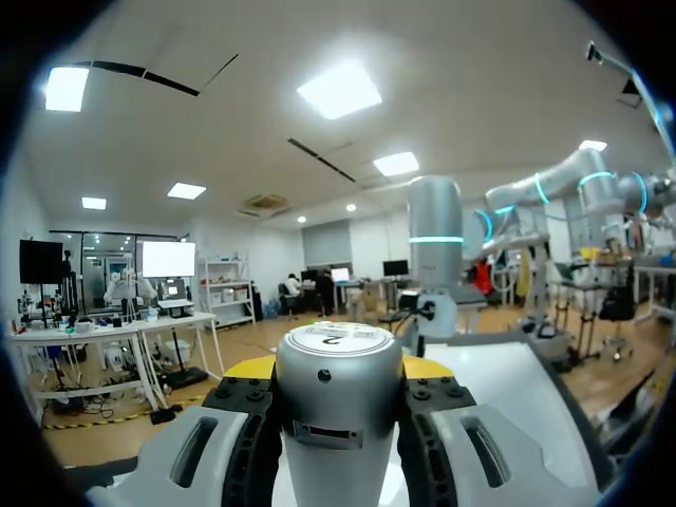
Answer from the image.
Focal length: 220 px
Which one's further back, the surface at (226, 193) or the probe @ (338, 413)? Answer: surface at (226, 193)
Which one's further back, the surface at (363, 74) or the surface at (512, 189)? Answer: surface at (363, 74)
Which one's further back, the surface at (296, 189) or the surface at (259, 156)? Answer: surface at (296, 189)
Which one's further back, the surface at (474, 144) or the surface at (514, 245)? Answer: surface at (474, 144)
